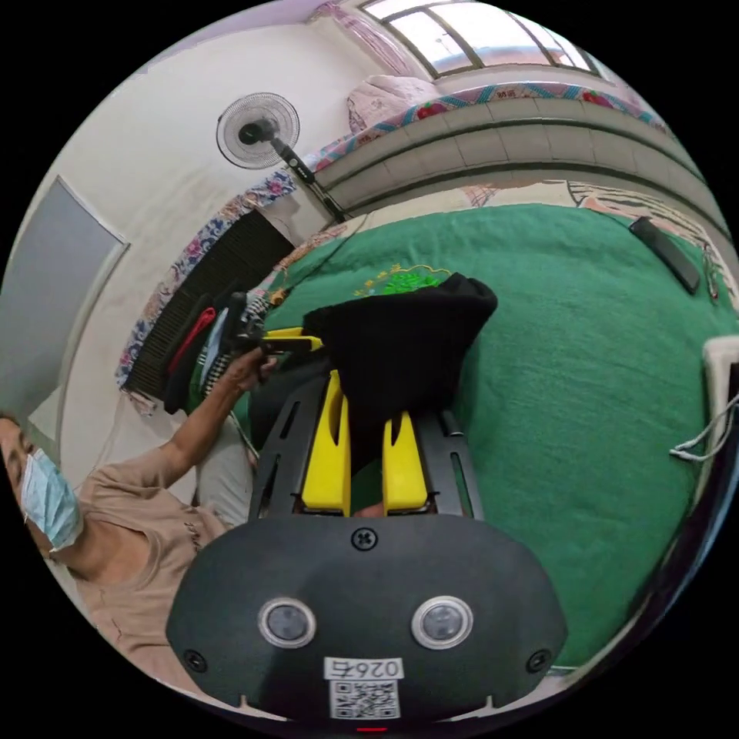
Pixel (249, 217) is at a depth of 117.4 cm.
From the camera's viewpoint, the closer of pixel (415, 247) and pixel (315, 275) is pixel (415, 247).
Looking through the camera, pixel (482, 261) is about 39.4 cm away.
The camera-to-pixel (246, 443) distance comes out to 57.6 cm.
